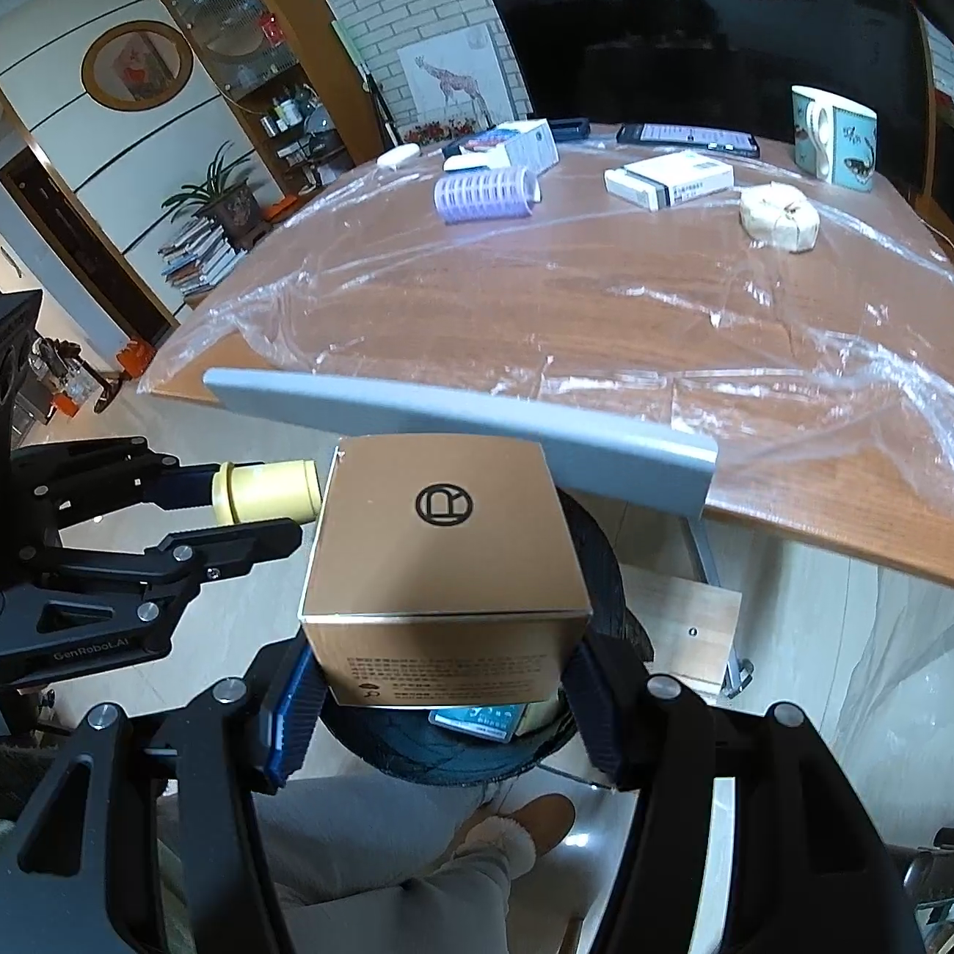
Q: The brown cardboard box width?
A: about 5.5 cm
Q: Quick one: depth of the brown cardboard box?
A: about 8.9 cm
